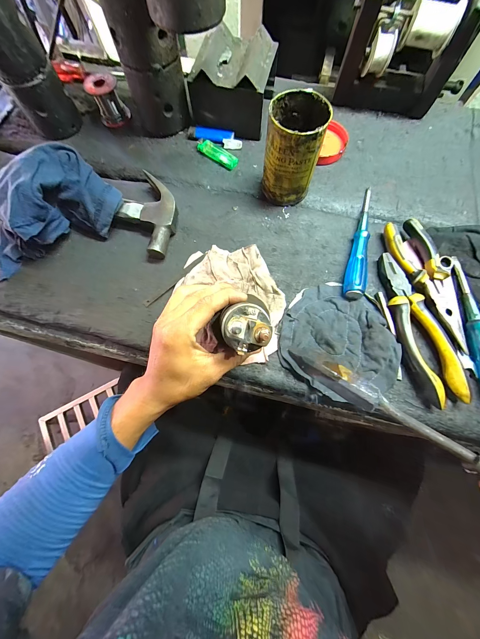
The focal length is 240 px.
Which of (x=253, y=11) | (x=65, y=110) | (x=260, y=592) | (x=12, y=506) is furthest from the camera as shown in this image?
(x=253, y=11)

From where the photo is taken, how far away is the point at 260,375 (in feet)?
1.01

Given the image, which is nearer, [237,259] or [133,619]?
[133,619]

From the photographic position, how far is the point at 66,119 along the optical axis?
1.377ft

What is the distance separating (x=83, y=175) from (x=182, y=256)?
0.546 feet

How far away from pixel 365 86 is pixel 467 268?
1.178 feet

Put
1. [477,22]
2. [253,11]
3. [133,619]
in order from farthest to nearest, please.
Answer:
[253,11] → [477,22] → [133,619]

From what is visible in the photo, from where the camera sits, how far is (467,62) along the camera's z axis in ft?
2.35

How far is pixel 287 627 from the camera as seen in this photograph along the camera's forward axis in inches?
9.39

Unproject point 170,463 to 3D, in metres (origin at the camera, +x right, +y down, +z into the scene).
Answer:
(-0.130, 0.269, 0.450)

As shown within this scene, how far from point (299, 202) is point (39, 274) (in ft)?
1.38

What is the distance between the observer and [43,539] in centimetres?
23.6

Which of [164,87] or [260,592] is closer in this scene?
[260,592]

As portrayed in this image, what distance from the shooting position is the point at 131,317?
33.3 centimetres

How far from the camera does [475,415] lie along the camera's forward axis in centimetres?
28.6

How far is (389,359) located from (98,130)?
61.4cm

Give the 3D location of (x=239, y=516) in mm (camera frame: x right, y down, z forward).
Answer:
(-1, 311, 378)

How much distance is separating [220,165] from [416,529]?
1507mm

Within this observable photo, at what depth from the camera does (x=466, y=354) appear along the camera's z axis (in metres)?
0.30

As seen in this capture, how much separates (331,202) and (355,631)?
2.138ft

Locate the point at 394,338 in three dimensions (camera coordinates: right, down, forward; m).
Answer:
(0.199, 0.025, 0.309)

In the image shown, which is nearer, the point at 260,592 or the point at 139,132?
the point at 260,592

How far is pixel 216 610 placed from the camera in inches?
9.39
